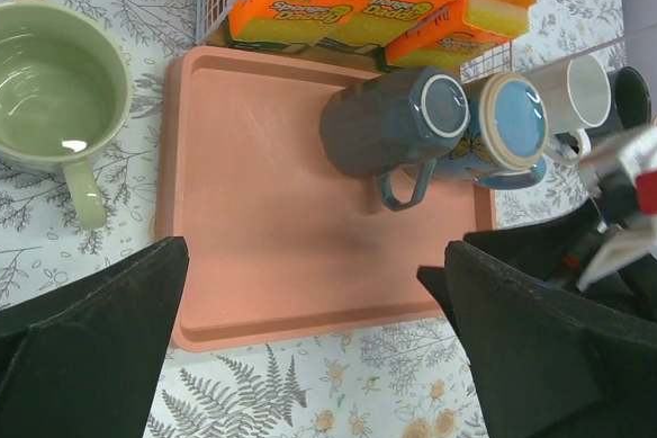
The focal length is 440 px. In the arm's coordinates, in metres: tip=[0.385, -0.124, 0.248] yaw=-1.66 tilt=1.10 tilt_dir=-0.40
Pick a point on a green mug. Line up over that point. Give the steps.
Green mug: pixel (41, 90)
Where the gripper would land: (164, 252)
Gap right in the picture ~ -0.091 m
Gap up in the picture ~ 0.108 m
Picture right, in the arm's axes = (cos(yaw), sin(yaw)) = (cos(-1.66), sin(-1.66)) = (-0.089, -0.996)
Picture up, in the arm's axes = (-sin(yaw), cos(yaw)) = (0.996, -0.089)
Move = gap right * picture right + gap up * picture up = -0.091 * (-0.089, -0.996) + 0.108 * (0.996, -0.089) = (0.116, 0.081) m
Target = tip + move = (0.385, -0.124) + (0.116, 0.081) = (0.501, -0.043) m
Length of the move = sqrt(0.116**2 + 0.081**2) = 0.141 m
Lined up before moving (within 0.02 m)? 0.141 >= 0.02, so no
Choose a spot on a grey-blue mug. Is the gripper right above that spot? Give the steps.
Grey-blue mug: pixel (375, 126)
Where the gripper would land: (164, 252)
Gap right in the picture ~ 0.129 m
Gap up in the picture ~ 0.096 m
Picture right, in the arm's axes = (cos(yaw), sin(yaw)) = (cos(-1.66), sin(-1.66)) = (-0.089, -0.996)
Picture up, in the arm's axes = (-sin(yaw), cos(yaw)) = (0.996, -0.089)
Move = gap right * picture right + gap up * picture up = 0.129 * (-0.089, -0.996) + 0.096 * (0.996, -0.089) = (0.084, -0.137) m
Target = tip + move = (0.385, -0.124) + (0.084, -0.137) = (0.469, -0.261) m
Length of the move = sqrt(0.084**2 + (-0.137)**2) = 0.161 m
Lined up (within 0.02 m)? 0.161 >= 0.02, so no
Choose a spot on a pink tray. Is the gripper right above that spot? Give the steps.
Pink tray: pixel (260, 225)
Where the gripper would land: (164, 252)
Gap right in the picture ~ 0.072 m
Gap up in the picture ~ 0.023 m
Picture right, in the arm's axes = (cos(yaw), sin(yaw)) = (cos(-1.66), sin(-1.66)) = (-0.089, -0.996)
Picture up, in the arm's axes = (-sin(yaw), cos(yaw)) = (0.996, -0.089)
Move = gap right * picture right + gap up * picture up = 0.072 * (-0.089, -0.996) + 0.023 * (0.996, -0.089) = (0.016, -0.074) m
Target = tip + move = (0.385, -0.124) + (0.016, -0.074) = (0.401, -0.198) m
Length of the move = sqrt(0.016**2 + (-0.074)**2) = 0.076 m
Lined up (within 0.02 m)? 0.076 >= 0.02, so no
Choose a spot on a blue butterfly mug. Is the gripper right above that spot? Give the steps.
Blue butterfly mug: pixel (505, 124)
Where the gripper would land: (164, 252)
Gap right in the picture ~ 0.226 m
Gap up in the picture ~ 0.103 m
Picture right, in the arm's axes = (cos(yaw), sin(yaw)) = (cos(-1.66), sin(-1.66)) = (-0.089, -0.996)
Picture up, in the arm's axes = (-sin(yaw), cos(yaw)) = (0.996, -0.089)
Move = gap right * picture right + gap up * picture up = 0.226 * (-0.089, -0.996) + 0.103 * (0.996, -0.089) = (0.082, -0.234) m
Target = tip + move = (0.385, -0.124) + (0.082, -0.234) = (0.467, -0.358) m
Length of the move = sqrt(0.082**2 + (-0.234)**2) = 0.248 m
Lined up (within 0.02 m)? 0.248 >= 0.02, so no
